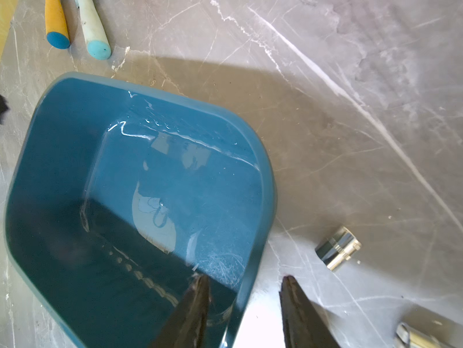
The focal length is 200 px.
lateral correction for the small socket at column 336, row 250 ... right
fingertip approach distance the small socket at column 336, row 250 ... 30 mm
